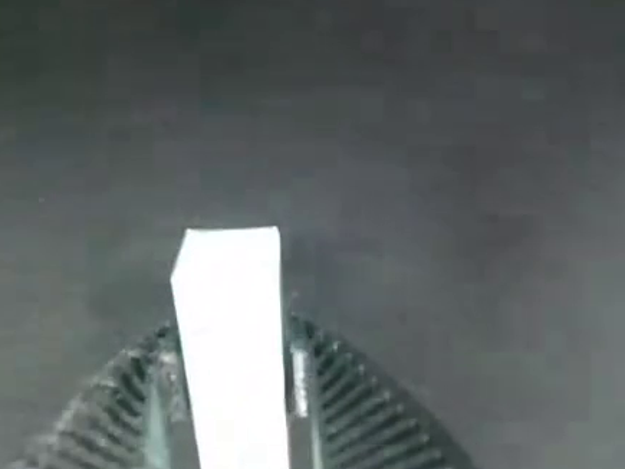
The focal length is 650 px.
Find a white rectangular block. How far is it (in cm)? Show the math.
Location: (244, 364)
Edges: (189, 388), (285, 383)
Apparent span = sqrt((285 - 189)^2 + (388 - 383)^2) = 96 px
Real span ≈ 1.8 cm
Depth = focal length * real span / apparent span = 650 * 1.8 / 96 = 12.2 cm
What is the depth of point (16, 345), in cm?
15.5
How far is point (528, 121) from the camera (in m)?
0.144
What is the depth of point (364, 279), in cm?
15.6
